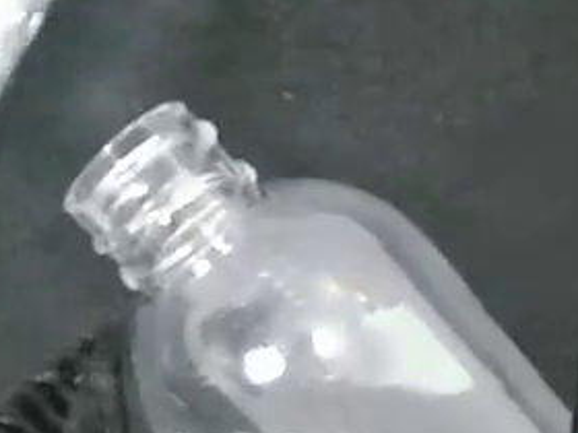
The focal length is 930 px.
Distance of the spot at (554, 293) from camera < 7.4 centimeters? Answer: No
Does the spot at (515, 15) sit beyond the 20 centimeters mark from the camera? Answer: No
I want to know how far the spot at (444, 250) is from the camera. Answer: About 14 centimeters
Looking at this photo, what's the depth of the spot at (440, 118)? Answer: About 13 centimeters
Find the depth of the spot at (164, 50). Answer: About 12 centimeters
Is distance camera to the spot at (46, 116) smaller than 30 centimeters? Answer: Yes
